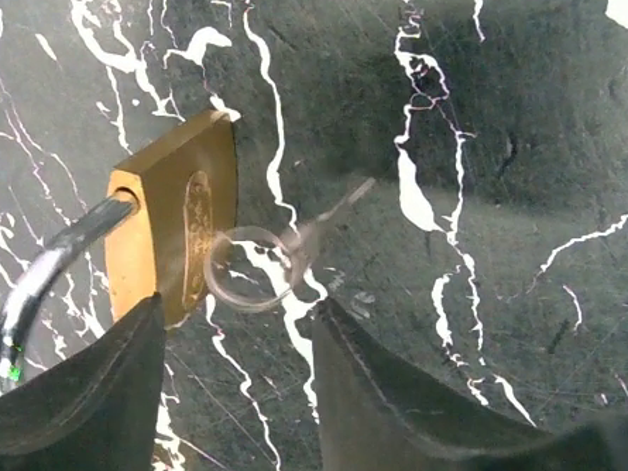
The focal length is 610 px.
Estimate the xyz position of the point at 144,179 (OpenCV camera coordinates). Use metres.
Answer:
(-0.043, -0.014, 0.152)

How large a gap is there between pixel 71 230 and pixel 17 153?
0.364 ft

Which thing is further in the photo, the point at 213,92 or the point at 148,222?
the point at 213,92

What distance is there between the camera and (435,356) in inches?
8.32

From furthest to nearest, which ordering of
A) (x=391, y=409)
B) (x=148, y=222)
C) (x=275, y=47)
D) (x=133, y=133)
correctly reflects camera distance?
(x=133, y=133) > (x=275, y=47) > (x=148, y=222) > (x=391, y=409)

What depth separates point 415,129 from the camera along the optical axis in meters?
0.175

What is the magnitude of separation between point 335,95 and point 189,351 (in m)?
0.130

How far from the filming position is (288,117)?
0.608ft

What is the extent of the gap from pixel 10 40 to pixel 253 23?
0.312 ft

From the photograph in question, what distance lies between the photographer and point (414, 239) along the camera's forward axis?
0.192m

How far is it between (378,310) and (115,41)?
0.125m

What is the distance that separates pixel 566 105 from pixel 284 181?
8.3cm

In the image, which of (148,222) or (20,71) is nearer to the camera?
(148,222)

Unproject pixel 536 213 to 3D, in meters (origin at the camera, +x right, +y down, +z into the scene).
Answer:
(0.061, -0.006, 0.176)

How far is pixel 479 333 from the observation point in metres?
0.202

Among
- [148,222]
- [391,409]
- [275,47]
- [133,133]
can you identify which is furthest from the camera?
[133,133]

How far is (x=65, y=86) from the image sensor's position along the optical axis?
0.678 ft

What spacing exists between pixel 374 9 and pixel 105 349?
111 millimetres

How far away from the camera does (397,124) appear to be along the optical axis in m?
0.176

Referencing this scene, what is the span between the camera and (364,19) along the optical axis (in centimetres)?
16.4

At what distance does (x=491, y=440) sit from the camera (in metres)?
0.072

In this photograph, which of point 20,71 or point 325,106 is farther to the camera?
point 20,71

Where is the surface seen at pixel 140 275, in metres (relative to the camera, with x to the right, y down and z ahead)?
(-0.048, 0.011, 0.165)
